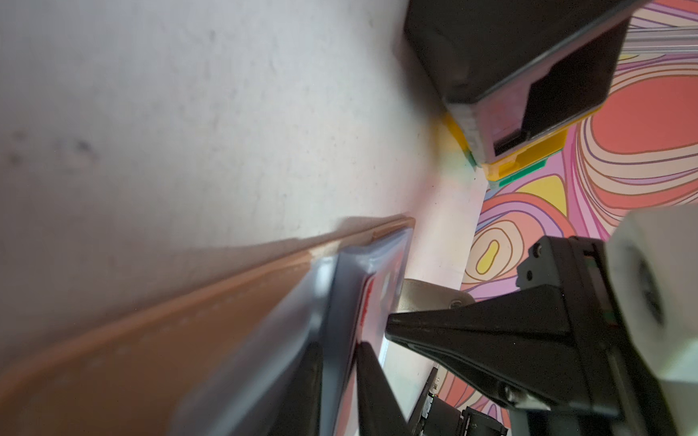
Pixel (x=378, y=109) is how far from the camera? In metres, please. Digits only.
Answer:
0.092
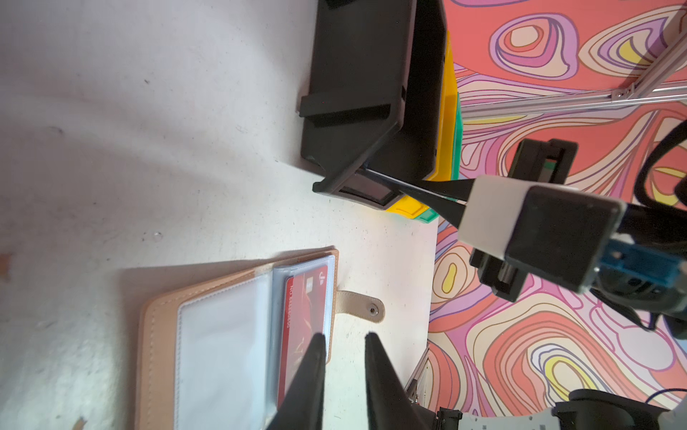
Pixel (x=304, y=129) is how far from the camera? In metres, please. Digits only.
Answer:
0.179
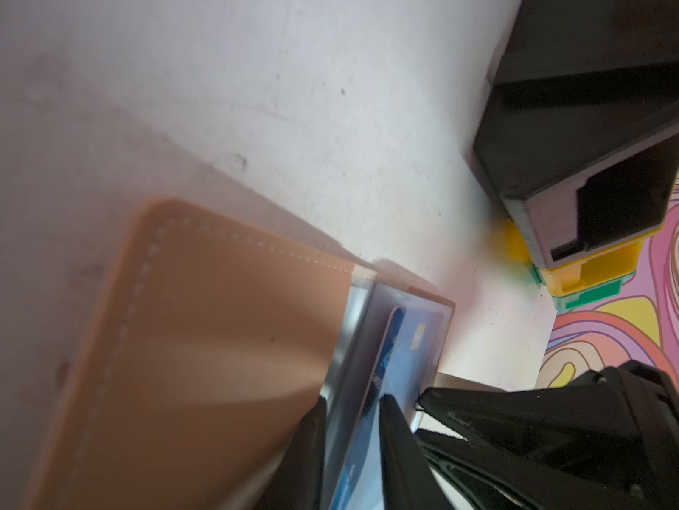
Pixel (x=363, y=460) is how far from the camera? In metres, please. Digits only.
Answer:
0.104
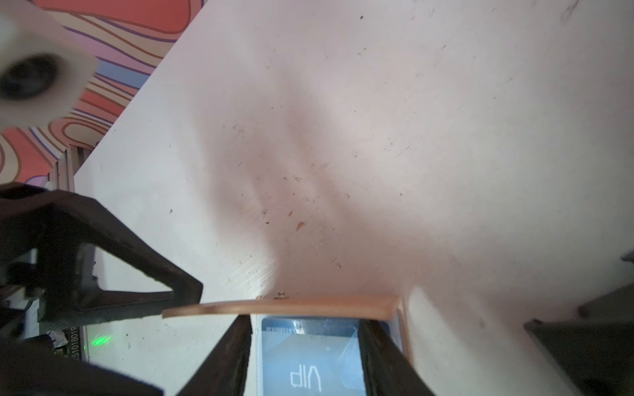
Pixel (x=411, y=57) is how far from the camera? In metres, please. Digits only.
Answer:
0.155
